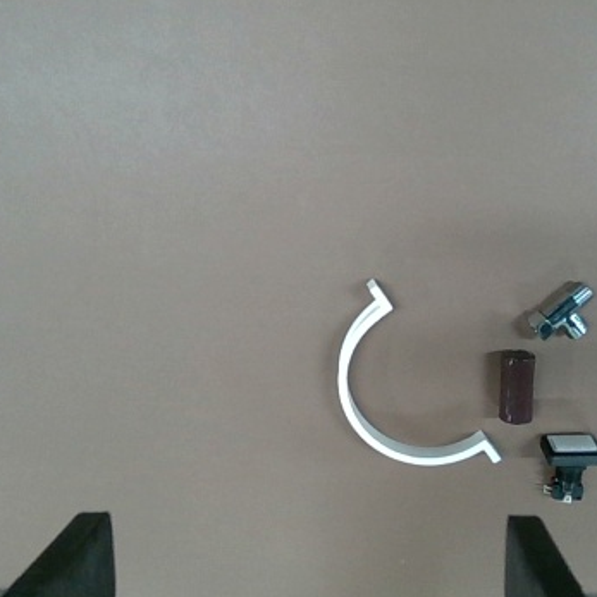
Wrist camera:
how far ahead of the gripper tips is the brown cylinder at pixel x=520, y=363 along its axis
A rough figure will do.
41 cm

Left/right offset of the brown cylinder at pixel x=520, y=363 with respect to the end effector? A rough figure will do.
16 cm right

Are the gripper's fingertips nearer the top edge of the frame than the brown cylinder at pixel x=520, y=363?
no

